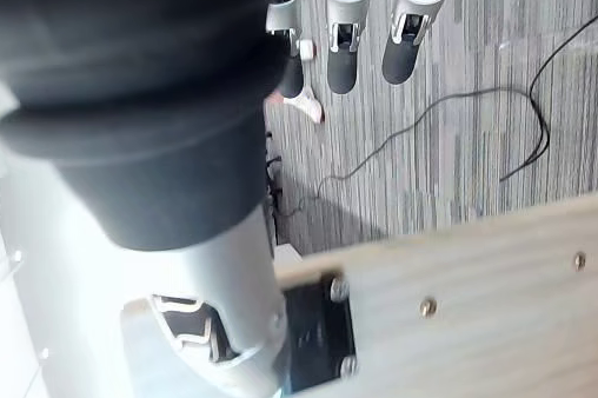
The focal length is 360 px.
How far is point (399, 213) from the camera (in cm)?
144.9
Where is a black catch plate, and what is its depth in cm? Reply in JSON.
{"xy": [316, 337], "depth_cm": 13.8}
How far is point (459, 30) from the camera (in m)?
1.01
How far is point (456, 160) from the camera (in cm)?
110.7
